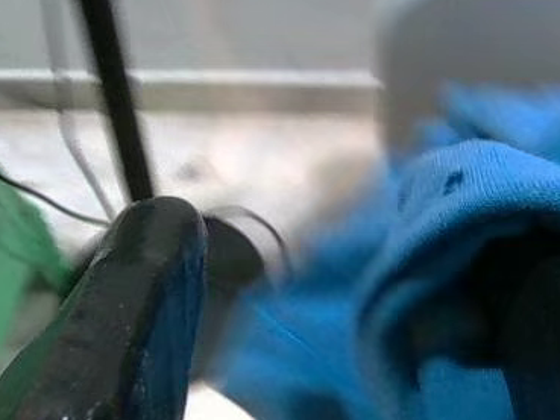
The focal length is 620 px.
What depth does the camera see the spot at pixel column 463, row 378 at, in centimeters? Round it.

Approximately 9 centimeters.

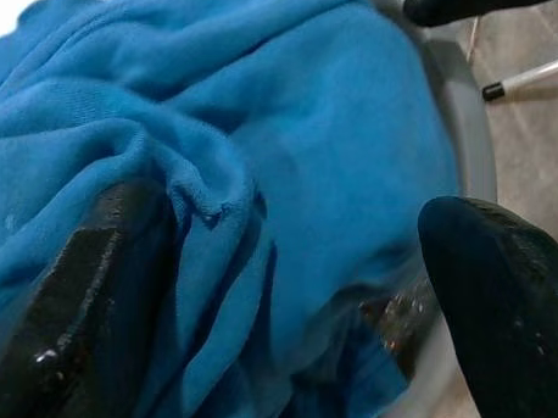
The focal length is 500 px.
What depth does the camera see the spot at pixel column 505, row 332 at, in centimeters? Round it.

Approximately 7 centimeters.

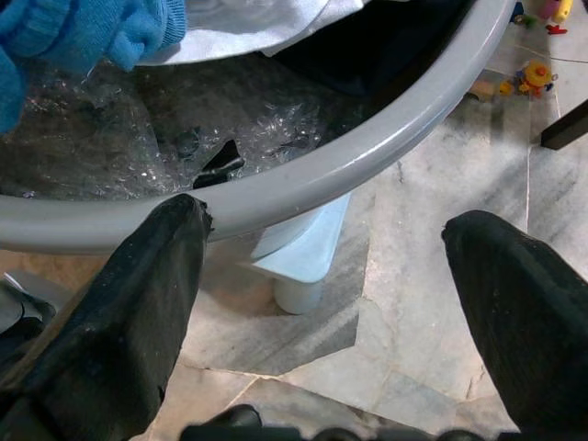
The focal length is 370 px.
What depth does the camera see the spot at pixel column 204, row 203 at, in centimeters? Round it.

Approximately 11 centimeters.

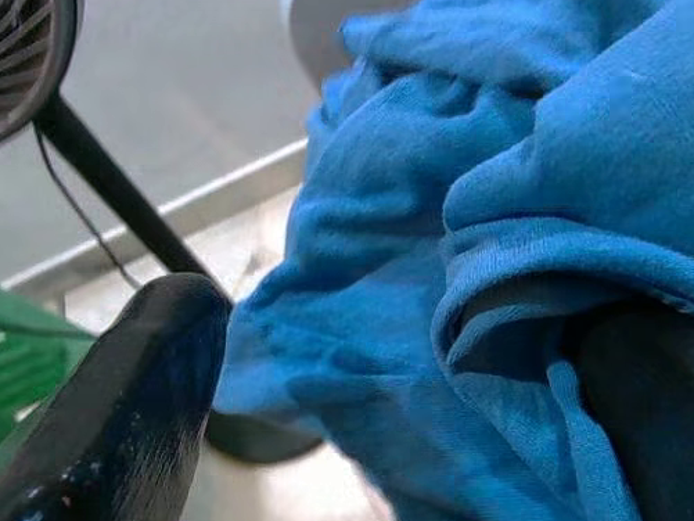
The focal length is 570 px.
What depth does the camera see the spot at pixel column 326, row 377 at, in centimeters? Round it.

Approximately 12 centimeters.

